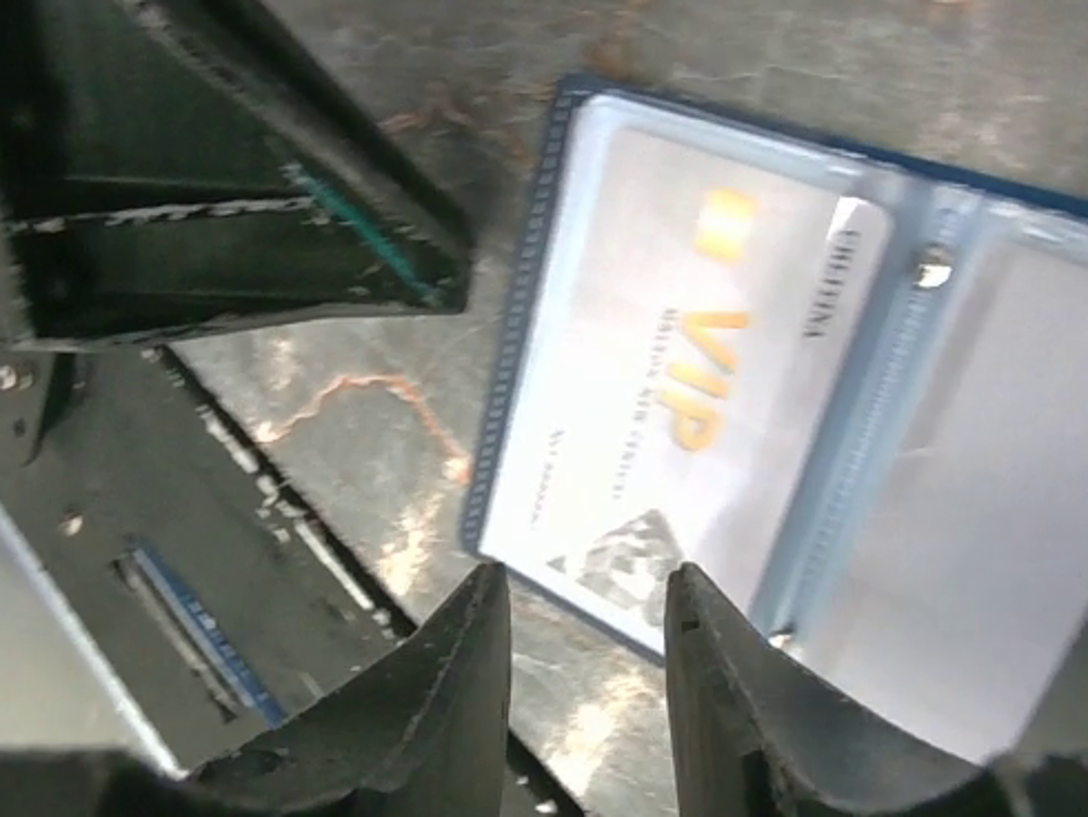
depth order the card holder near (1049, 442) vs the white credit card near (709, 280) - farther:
the white credit card
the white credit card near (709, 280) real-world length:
4 inches
